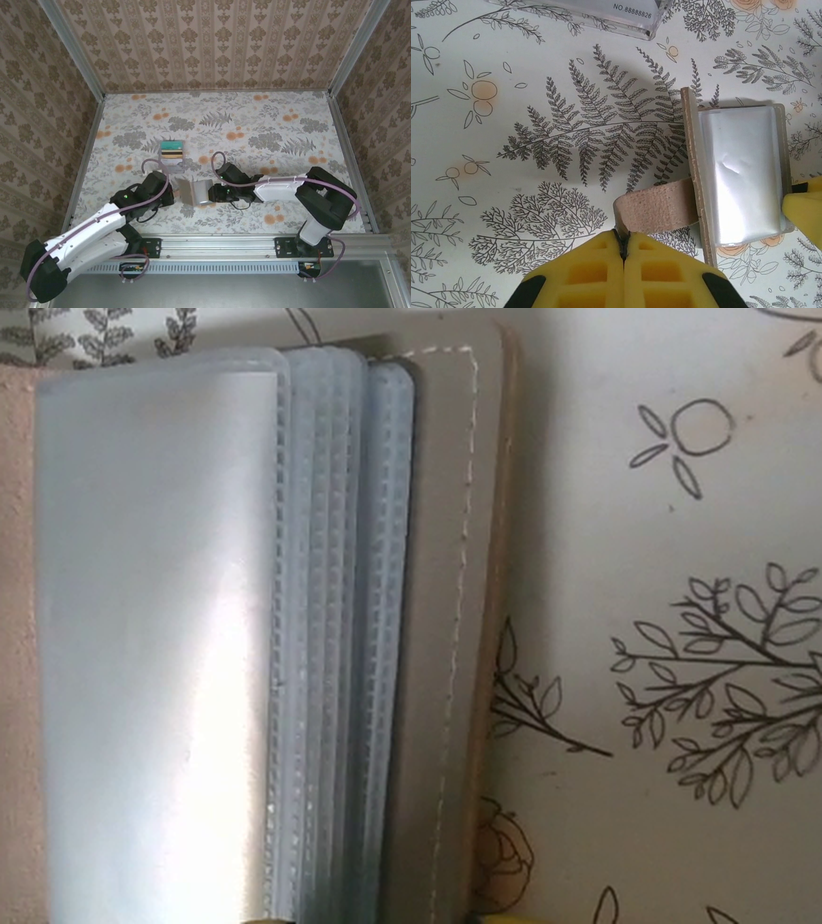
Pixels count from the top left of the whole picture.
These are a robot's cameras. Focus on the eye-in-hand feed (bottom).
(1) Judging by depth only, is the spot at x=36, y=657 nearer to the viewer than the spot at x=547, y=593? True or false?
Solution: false
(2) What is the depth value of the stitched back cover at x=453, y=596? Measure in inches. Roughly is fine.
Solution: 3 inches
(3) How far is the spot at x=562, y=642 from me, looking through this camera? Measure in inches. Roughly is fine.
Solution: 3 inches
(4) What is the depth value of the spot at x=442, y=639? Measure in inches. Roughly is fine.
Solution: 3 inches
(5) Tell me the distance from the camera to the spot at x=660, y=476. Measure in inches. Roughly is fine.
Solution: 3 inches
